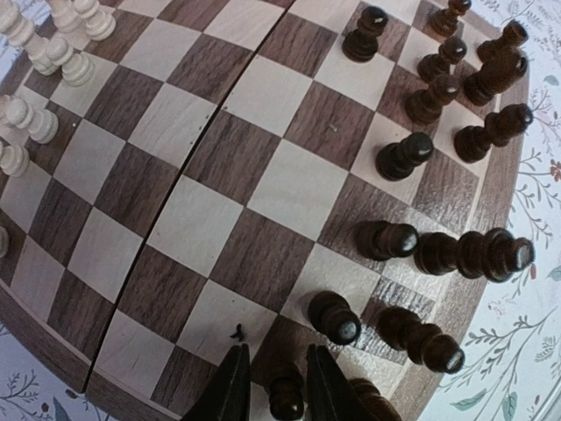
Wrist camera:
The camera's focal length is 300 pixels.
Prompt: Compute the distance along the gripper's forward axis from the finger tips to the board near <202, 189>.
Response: Approximately 0.041 m.

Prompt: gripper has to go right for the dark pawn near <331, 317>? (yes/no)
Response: yes

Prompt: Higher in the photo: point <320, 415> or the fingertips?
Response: The fingertips are higher in the photo.

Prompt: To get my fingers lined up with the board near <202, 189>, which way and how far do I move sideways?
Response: 0.030 m left, roughly.

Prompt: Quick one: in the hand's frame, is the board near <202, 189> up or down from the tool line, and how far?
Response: Shift 0.045 m up.

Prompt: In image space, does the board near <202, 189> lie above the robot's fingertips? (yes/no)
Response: Yes.

